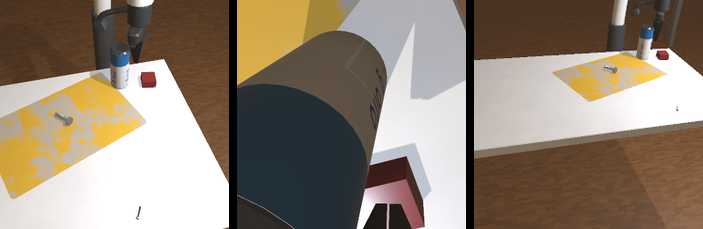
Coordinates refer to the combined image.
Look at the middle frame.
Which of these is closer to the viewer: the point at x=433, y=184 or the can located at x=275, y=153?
The can located at x=275, y=153
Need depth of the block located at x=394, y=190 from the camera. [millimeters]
About 174 millimeters
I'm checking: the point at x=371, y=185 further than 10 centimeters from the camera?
Yes
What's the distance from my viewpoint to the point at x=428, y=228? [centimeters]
About 21.5 centimeters
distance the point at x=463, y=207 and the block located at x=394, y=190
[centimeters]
About 6.6 centimeters
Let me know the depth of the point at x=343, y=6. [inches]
About 6.1 inches
